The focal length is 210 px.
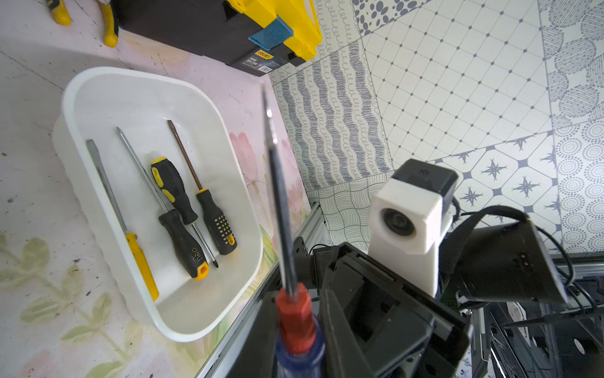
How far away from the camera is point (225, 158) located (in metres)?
0.305

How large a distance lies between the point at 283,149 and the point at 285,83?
0.235 m

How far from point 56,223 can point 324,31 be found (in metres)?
0.678

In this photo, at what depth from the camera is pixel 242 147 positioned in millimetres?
432

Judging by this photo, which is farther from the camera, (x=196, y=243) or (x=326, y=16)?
(x=326, y=16)

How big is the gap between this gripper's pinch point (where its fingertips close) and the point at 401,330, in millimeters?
75

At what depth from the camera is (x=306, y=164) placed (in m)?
0.744

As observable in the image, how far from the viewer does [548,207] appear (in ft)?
1.742

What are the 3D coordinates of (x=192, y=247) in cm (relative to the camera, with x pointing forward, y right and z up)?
(26.0, -12.9, -7.3)

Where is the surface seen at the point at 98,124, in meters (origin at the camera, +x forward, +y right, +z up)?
(0.220, -0.208, 0.058)

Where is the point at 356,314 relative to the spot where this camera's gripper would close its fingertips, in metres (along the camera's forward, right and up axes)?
(0.070, 0.046, -0.045)

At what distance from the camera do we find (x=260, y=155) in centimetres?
48.5

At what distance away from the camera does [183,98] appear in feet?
0.887

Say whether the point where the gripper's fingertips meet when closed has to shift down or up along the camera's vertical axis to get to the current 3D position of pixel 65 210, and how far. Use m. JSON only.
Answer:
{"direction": "up", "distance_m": 0.029}

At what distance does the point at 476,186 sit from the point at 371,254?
583 millimetres

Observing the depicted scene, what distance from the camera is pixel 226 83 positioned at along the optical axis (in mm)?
430

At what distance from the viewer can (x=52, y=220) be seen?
0.178 m

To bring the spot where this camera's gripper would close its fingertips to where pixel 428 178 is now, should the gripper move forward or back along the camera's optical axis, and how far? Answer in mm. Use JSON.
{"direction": "forward", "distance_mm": 27}

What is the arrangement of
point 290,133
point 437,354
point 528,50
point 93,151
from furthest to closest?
point 290,133
point 528,50
point 93,151
point 437,354

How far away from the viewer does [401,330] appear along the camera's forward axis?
0.125 metres

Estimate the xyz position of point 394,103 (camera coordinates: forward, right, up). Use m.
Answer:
(0.590, 0.269, 0.210)

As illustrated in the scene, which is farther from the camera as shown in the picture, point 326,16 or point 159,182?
point 326,16

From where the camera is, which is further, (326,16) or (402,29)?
(326,16)

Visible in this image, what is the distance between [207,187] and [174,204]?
6.4 centimetres

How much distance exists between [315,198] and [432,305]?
2.054ft

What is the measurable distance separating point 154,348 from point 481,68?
30.49 inches

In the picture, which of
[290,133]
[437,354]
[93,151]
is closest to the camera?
[437,354]
